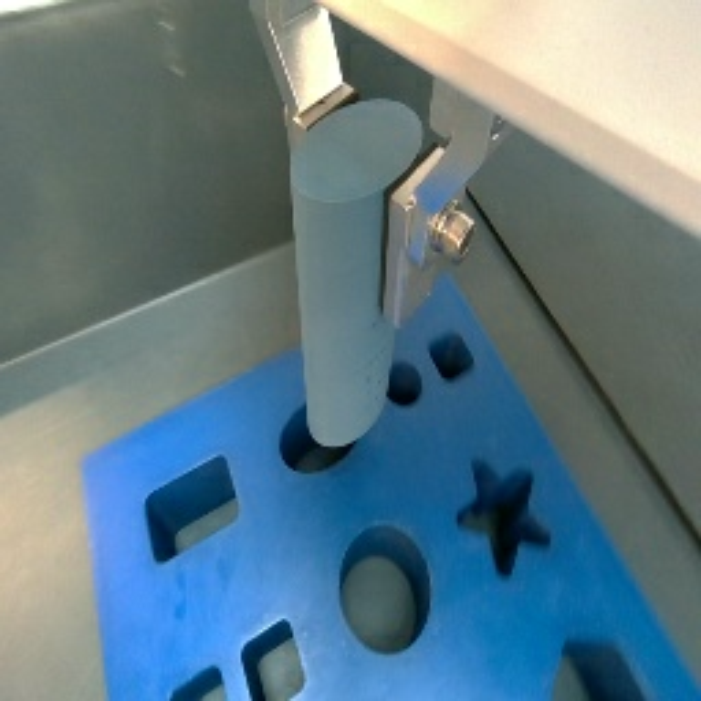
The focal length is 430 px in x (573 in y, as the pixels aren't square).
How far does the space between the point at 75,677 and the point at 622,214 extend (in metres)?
0.389

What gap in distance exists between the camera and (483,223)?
1.206ft

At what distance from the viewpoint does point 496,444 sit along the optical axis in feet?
0.748

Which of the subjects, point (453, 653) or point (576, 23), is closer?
point (576, 23)

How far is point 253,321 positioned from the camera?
32.1 cm

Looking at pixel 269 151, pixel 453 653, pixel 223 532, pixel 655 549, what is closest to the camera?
pixel 453 653

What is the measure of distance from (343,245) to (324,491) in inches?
4.96

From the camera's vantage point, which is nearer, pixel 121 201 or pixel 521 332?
pixel 121 201

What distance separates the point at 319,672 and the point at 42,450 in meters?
0.215

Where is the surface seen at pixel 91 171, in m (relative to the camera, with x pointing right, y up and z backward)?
(-0.160, 0.086, -0.270)

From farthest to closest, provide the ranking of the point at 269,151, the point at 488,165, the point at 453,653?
1. the point at 488,165
2. the point at 269,151
3. the point at 453,653

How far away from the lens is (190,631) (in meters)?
0.189

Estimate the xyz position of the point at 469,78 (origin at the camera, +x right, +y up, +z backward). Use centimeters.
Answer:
(2.3, 3.7, -7.6)

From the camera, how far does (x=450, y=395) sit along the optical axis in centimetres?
24.0

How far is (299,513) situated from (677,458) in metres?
0.234

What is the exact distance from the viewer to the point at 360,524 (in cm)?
21.0

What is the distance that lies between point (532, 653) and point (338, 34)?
0.978ft

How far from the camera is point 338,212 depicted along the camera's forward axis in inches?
4.26

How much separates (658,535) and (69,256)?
402 millimetres

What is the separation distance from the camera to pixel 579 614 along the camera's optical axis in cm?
19.4

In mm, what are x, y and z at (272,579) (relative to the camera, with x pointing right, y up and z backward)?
(-33, -80, -199)

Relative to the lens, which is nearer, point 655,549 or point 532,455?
point 532,455

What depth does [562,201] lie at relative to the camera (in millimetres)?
313
